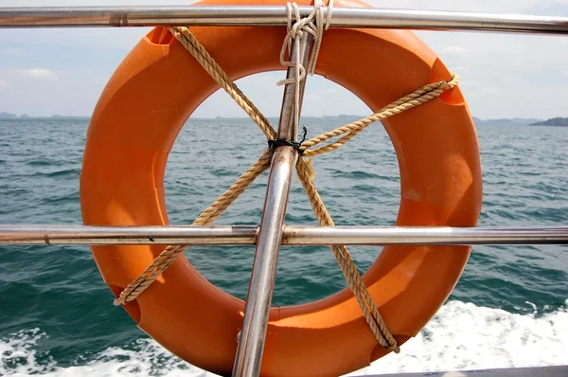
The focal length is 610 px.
(1) Work out how far the surface at (x=186, y=301) is from the camera's viewpoint. Answer in cm.
Solution: 118.0 centimetres
(2) Work out how far the rope knot at (x=288, y=143) is from the camera's viewpoint. Answer in cm.
Solution: 101.6 centimetres
(3) Work out how far the surface at (x=136, y=160) is from the camera's viewpoint. Answer in cm.
Solution: 116.7 centimetres
(4) Work out how far the surface at (x=117, y=134) is from the camera's viewpoint. Answer in cm.
Solution: 115.1 centimetres
